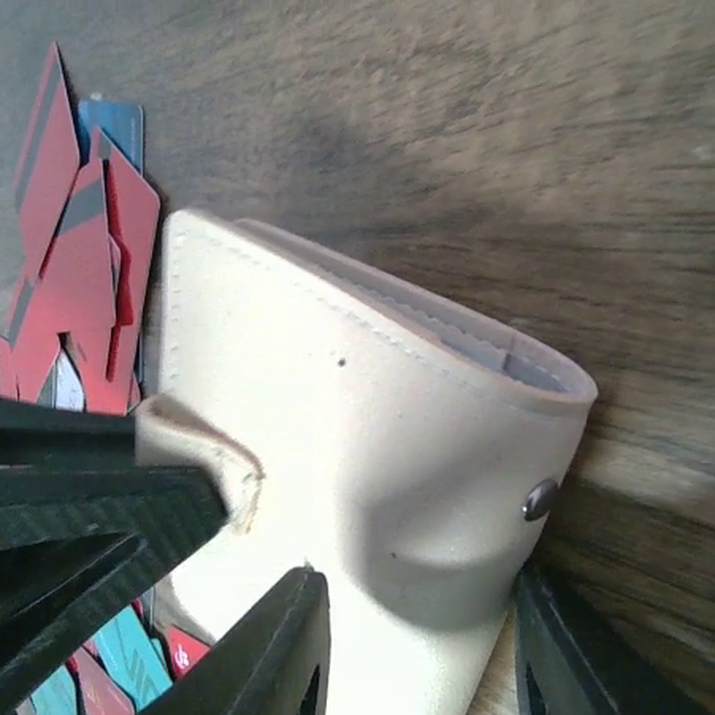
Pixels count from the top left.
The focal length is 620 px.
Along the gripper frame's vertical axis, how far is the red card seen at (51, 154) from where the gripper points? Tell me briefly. Move the gripper 51 millimetres up.
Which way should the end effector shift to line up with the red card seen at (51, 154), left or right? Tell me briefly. It's left for the red card seen at (51, 154).
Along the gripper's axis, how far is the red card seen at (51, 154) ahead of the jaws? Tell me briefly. Looks like 174 millimetres.
